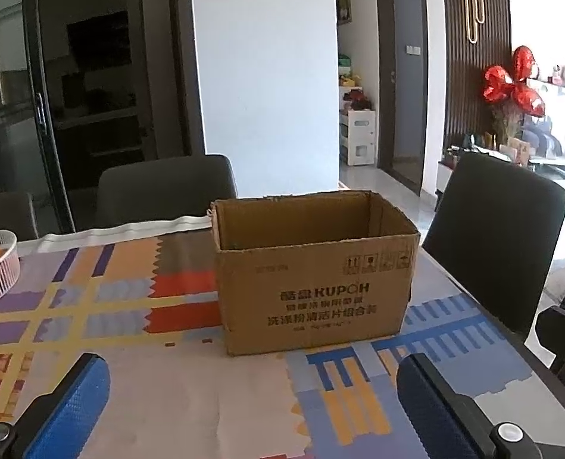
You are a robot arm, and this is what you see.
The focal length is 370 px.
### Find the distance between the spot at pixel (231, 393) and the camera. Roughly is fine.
38 centimeters or so.

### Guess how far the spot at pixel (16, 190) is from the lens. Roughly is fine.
It's 152 centimeters away.

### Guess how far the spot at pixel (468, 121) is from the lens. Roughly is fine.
248 centimeters from the camera.

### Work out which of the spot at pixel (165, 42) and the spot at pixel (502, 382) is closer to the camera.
Closer: the spot at pixel (502, 382)

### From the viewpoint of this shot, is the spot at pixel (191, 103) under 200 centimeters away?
yes

